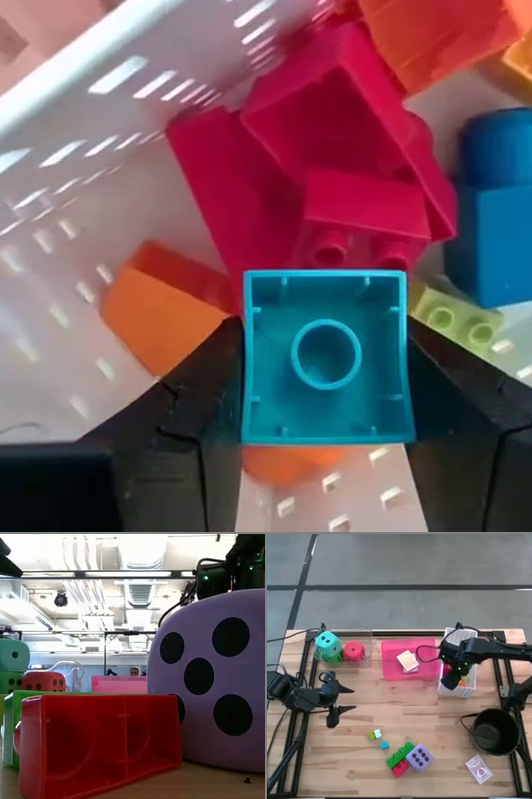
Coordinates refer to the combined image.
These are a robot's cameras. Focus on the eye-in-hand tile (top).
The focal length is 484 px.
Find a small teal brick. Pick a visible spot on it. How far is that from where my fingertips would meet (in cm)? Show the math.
Where the fingertips would meet: at (327, 347), depth ≈ 10.9 cm
Small teal brick: at (325, 356), depth ≈ 9.4 cm
Ahead = object depth - fingertip depth = 9.4 - 10.9 = -1.5 cm
Right of the fingertips ≈ -0.2 cm
Down from the fingertips ≈ -0.1 cm
Distance = √(ahead² + right² + down²) = √((-1.5)² + (-0.2)² + (-0.1)²) = 1.5 cm
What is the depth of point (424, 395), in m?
0.082
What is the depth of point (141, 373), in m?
0.157
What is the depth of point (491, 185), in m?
0.146
